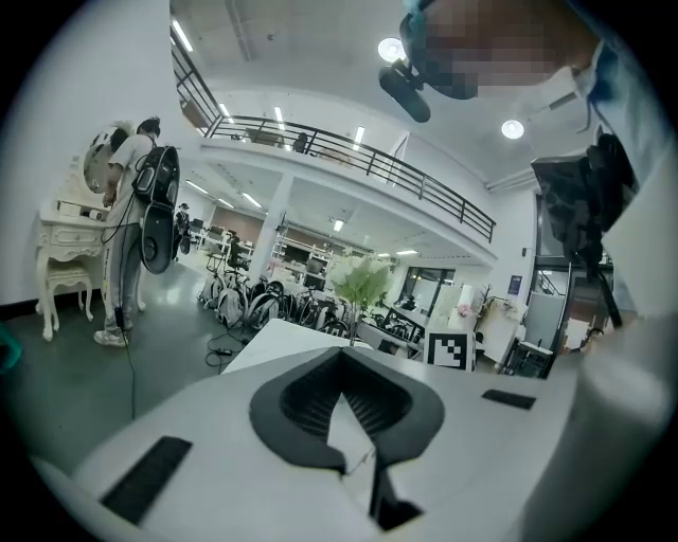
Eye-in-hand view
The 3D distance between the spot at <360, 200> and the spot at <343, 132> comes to 3.71 metres.
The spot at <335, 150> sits 2.90 metres from the camera.
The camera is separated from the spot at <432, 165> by 3.23 metres.
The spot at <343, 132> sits 4.51 metres from the camera.
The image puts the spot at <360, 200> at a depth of 2.98 metres.
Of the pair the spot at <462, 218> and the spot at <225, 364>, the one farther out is the spot at <462, 218>.
